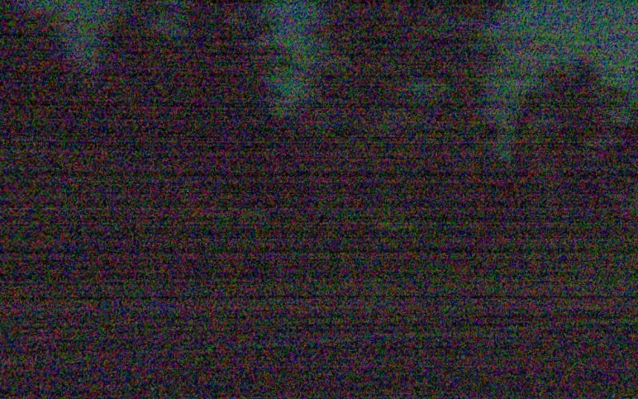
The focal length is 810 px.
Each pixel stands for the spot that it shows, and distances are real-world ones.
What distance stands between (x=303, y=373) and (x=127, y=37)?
4602 cm

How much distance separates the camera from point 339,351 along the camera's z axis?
27.4ft

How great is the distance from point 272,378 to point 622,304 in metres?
7.41

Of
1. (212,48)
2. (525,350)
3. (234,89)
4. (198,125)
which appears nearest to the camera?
(525,350)

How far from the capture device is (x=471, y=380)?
23.0ft

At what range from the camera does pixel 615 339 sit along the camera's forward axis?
923 cm

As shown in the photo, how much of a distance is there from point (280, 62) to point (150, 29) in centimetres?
2418

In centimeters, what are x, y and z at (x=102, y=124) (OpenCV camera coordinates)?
(-1101, -369, 4365)

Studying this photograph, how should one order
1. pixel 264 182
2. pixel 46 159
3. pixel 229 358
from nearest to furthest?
pixel 229 358
pixel 46 159
pixel 264 182

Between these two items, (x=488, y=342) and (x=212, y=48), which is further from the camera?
(x=212, y=48)

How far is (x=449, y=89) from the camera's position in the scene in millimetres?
55053

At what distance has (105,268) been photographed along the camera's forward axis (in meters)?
9.51

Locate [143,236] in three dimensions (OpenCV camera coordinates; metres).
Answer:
(-2.04, 0.43, 9.91)

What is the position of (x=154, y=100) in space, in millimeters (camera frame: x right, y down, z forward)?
(-9590, -5631, 50130)

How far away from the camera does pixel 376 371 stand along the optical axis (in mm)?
7384

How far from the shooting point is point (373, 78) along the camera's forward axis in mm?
56506

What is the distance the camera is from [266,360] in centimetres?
786

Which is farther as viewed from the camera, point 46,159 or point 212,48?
point 212,48

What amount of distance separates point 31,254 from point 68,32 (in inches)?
1966

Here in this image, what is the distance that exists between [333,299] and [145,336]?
2.49 metres

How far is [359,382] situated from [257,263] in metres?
3.52

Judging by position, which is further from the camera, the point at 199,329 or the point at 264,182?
the point at 264,182

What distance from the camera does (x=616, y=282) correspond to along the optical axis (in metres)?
12.6
